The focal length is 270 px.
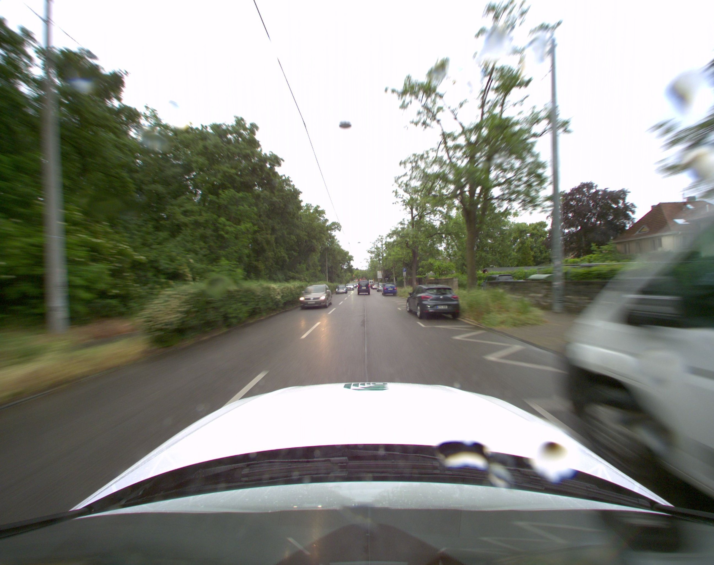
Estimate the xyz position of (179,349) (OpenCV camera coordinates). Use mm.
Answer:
(-5064, 1877, 7394)

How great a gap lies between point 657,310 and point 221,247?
81.0ft

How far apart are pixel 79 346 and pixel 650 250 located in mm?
8487

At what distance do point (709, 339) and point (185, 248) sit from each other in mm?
20852

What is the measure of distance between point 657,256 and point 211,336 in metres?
9.93

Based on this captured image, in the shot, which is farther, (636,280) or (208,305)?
(208,305)

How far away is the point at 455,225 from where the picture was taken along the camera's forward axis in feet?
77.9

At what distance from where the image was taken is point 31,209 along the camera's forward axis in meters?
11.2

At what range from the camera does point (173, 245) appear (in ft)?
57.5

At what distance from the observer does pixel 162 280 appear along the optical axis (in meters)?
15.0

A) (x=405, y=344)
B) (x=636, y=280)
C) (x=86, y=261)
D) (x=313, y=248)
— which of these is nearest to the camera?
(x=636, y=280)

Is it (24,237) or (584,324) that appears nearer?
(584,324)

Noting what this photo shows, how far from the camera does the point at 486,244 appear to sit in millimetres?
40566

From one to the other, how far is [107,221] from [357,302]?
15103 millimetres

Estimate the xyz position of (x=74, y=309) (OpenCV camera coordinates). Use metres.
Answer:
(-10.41, 1.00, 9.68)

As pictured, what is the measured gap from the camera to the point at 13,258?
27.7 feet

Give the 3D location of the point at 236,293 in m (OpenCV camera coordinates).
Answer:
(-4.82, 0.46, 10.27)

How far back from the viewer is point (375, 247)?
2784 inches

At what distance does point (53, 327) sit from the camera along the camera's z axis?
28.0 ft

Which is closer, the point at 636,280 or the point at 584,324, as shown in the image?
the point at 636,280

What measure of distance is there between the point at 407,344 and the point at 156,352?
612 cm

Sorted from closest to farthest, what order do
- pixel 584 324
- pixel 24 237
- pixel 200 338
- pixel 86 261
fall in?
pixel 584 324
pixel 200 338
pixel 24 237
pixel 86 261

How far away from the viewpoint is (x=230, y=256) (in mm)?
22512
